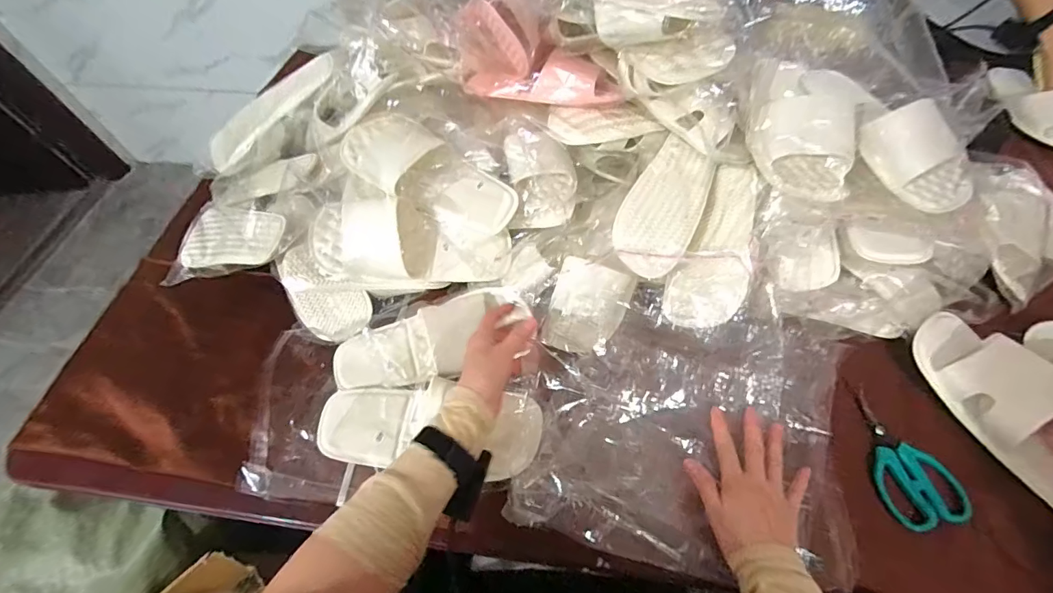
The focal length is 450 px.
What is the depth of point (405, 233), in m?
0.578
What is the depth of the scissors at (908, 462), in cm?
51.3
